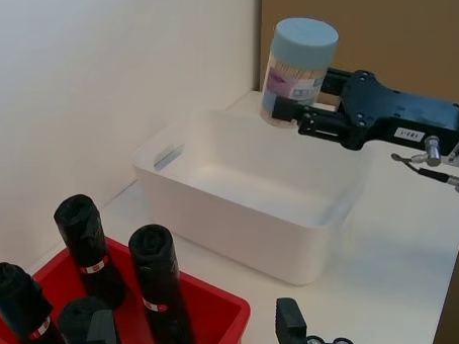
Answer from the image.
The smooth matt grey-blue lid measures 4.8 cm across.
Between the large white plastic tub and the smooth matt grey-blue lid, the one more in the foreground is the smooth matt grey-blue lid.
